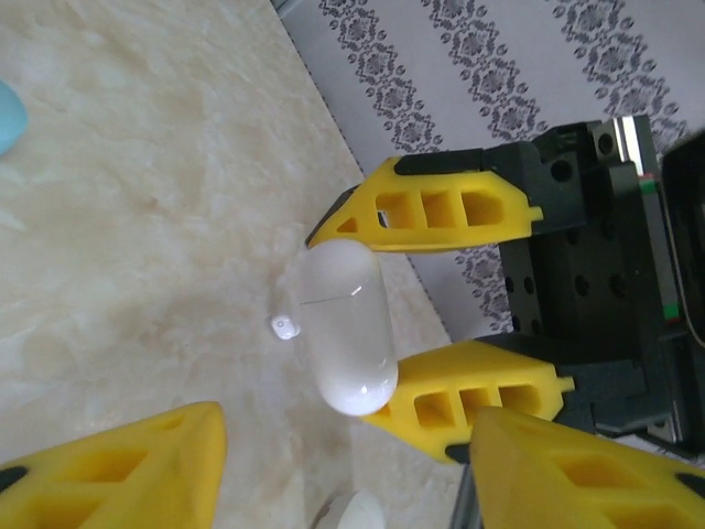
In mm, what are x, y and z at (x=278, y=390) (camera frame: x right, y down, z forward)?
(-46, 85, 300)

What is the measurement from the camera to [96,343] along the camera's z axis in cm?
21.2

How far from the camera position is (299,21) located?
2.276ft

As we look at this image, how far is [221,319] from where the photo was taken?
0.286 meters

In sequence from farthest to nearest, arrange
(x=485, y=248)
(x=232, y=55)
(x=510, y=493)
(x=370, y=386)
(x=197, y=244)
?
(x=485, y=248), (x=232, y=55), (x=197, y=244), (x=370, y=386), (x=510, y=493)

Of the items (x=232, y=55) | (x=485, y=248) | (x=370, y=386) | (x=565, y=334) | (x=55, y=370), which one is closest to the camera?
(x=370, y=386)

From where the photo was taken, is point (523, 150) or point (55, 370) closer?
point (523, 150)

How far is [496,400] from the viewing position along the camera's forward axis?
0.394 feet

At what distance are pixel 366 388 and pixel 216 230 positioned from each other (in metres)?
0.246

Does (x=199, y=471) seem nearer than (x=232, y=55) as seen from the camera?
Yes

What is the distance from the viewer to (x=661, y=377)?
0.376 ft

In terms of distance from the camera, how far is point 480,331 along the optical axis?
0.692 metres

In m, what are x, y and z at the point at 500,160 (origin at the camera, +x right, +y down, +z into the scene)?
(0.043, -0.030, 0.119)

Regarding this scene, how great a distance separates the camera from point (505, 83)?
0.597 m

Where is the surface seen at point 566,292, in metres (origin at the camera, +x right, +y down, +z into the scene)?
(0.073, 0.008, 0.142)

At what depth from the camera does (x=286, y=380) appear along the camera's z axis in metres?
0.312

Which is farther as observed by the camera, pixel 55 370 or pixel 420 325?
pixel 420 325

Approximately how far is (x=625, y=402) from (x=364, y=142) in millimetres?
632

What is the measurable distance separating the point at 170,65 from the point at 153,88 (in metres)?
0.043

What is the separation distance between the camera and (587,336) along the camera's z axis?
13.3 centimetres

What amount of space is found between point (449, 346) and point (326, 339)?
7.9 centimetres

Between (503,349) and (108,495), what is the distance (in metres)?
0.122

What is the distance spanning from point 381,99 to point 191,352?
0.539 meters
